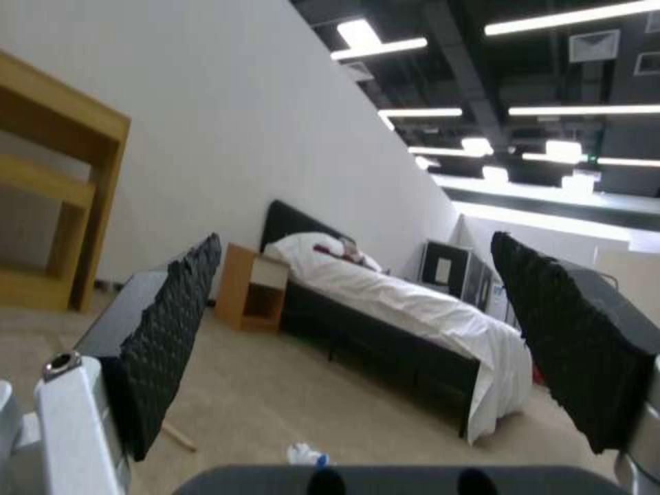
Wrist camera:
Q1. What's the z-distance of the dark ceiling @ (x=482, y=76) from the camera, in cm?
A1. approximately 538.5 cm

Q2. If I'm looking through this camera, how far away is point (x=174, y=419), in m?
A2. approximately 1.036 m

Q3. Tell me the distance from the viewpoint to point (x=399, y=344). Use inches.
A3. approximately 80.8 in

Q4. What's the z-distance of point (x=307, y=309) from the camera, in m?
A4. approximately 2.518 m

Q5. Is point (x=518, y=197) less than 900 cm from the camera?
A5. yes

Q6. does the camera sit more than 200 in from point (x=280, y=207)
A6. no

